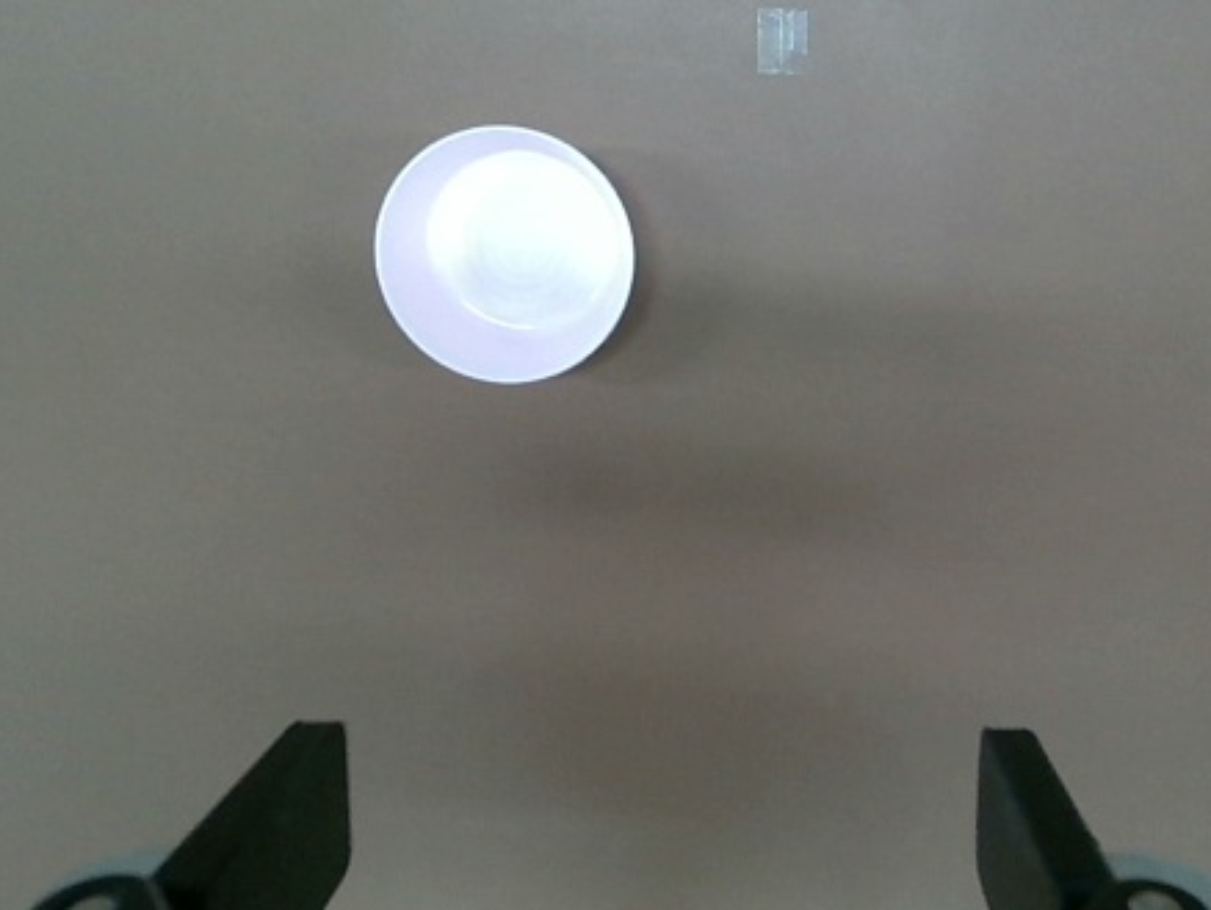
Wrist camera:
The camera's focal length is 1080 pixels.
Q: How far off is the white bowl at pixel (501,228) from whoever took this picture? Give it in metres. Just the number.
A: 0.534
Q: How far off is the small silver tape square from whoever took this picture? Give it in metres. Just the number.
A: 0.511
Q: Is the white bowl at pixel (501,228) small enough across to fit a 0.2 m opening? Yes or no?
A: Yes.
Q: How far are the small silver tape square at pixel (778,26) and the white bowl at pixel (501,228) from each other? Give it in metres. Just the number.
A: 0.168
